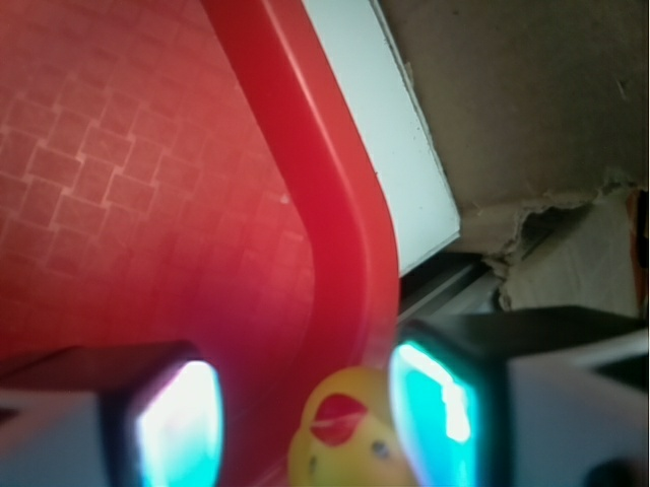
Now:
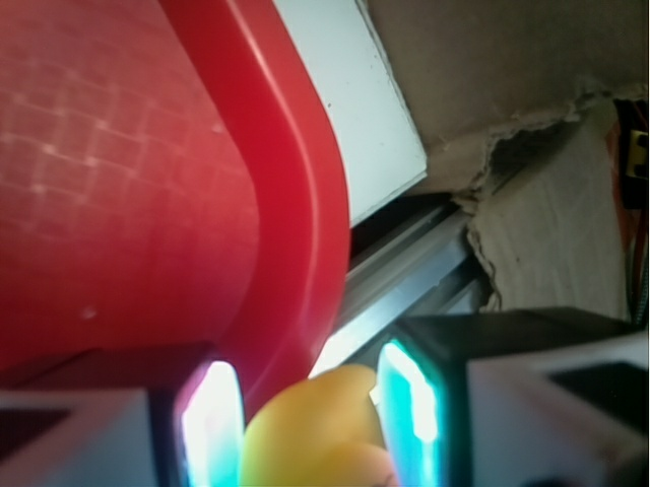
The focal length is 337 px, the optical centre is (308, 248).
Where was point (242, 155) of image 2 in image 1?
[303, 223]
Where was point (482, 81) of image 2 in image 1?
[518, 161]
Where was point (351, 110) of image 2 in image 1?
[395, 177]
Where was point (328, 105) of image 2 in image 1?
[375, 173]
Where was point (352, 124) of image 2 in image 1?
[396, 190]
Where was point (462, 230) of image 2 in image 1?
[494, 293]
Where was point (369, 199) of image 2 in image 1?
[408, 257]
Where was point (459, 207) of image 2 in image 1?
[490, 268]
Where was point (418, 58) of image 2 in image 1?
[459, 133]
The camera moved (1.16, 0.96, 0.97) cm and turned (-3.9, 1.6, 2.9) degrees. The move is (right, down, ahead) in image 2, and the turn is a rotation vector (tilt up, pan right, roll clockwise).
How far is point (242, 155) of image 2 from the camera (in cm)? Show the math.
In image 1: (303, 223)
Lens distortion: small
Without the rotation = (303, 223) rotated by (3.9, -1.6, -2.9) degrees = (292, 200)
Shift in x = 292 - 242 = 50 px
Pixels from centre = 292 - 308 = -16 px
Depth = (focal length × move right - pixels from centre × move ahead) / shift = (337 × 1.16 - (-16) × 0.97) / 50 = (390.92 - (-15.52)) / 50 = 406.44 / 50 = 8.1 cm
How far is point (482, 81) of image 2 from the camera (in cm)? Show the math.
In image 1: (518, 161)
Lens distortion: too large to triangulate
Depth ≈ 8.9 cm
